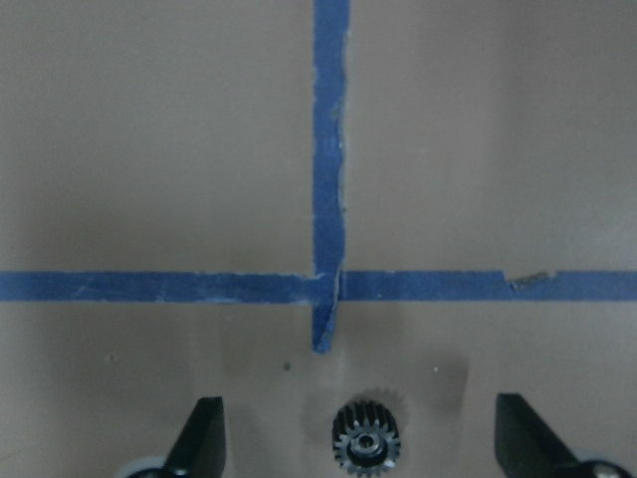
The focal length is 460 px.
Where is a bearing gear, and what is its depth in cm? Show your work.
Pixel: (365, 440)
Endpoints: (332, 439), (398, 439)
Span in the image = 398 − 332 = 66 px
Real span ≈ 2.1 cm
Distance = focal length × real span ÷ span in the image = 460 × 2.1 ÷ 66 = 14.6 cm
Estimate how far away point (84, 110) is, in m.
0.135
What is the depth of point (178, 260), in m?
0.145
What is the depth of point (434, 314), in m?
0.148
